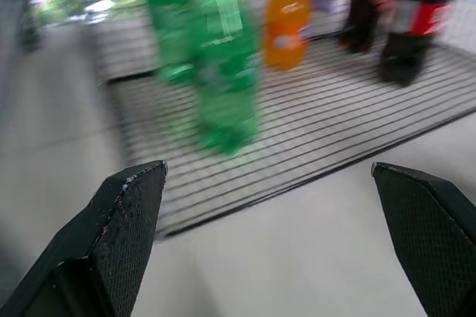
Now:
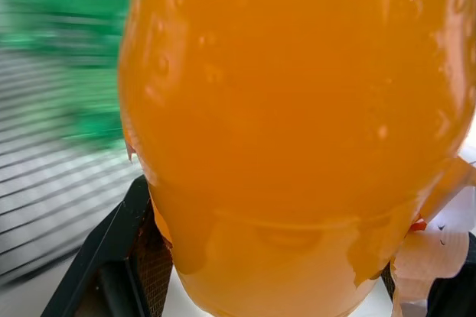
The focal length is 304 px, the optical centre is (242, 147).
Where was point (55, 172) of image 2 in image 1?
[187, 169]
